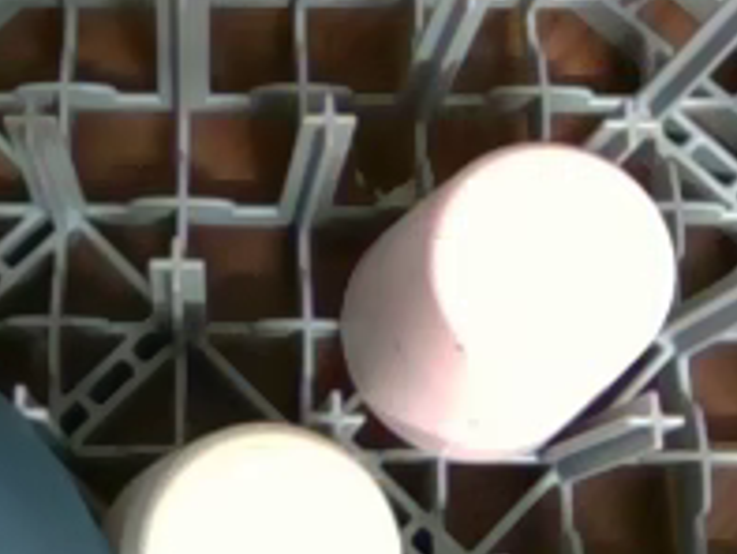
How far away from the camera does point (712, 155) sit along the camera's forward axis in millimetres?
404

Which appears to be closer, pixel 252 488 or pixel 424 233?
pixel 252 488

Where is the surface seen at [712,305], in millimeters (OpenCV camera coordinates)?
(94, 8, 360)

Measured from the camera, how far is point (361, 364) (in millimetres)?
349

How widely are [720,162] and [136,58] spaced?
188 millimetres

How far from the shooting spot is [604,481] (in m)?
0.381

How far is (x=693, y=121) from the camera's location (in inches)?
16.21

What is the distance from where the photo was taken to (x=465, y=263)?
0.947 ft

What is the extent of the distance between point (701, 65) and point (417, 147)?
0.086 meters

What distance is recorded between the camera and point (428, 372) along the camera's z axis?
0.313m

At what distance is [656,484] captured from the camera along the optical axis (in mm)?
383

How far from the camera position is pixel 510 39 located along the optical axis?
0.414m

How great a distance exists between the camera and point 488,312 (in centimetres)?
28.8

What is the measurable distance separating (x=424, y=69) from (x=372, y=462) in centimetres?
11.9

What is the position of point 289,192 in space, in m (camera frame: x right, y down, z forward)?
(-0.024, -0.025, 0.361)

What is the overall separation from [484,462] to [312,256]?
80mm

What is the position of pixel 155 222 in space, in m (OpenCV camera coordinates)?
(-0.067, -0.017, 0.375)

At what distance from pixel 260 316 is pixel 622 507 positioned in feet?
0.398

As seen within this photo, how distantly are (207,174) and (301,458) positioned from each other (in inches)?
5.68
